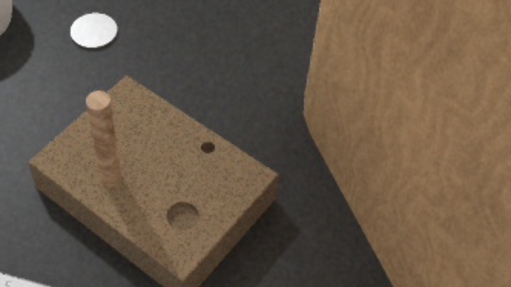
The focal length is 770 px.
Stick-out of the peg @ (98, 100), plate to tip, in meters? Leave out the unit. 0.054
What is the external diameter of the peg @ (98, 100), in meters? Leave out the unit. 0.009
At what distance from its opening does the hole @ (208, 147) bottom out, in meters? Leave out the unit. 0.006
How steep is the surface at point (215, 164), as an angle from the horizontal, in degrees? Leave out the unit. 0
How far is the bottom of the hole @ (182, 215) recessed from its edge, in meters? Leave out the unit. 0.004
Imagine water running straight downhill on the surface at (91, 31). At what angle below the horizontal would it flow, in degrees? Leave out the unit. 0
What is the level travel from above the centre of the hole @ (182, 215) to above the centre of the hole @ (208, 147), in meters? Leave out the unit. 0.036
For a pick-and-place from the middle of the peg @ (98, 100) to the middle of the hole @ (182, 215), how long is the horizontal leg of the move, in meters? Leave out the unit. 0.037
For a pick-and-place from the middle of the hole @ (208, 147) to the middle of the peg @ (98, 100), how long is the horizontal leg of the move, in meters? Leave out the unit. 0.045
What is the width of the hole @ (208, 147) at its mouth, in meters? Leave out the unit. 0.006
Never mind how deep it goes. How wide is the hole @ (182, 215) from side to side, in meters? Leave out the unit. 0.013
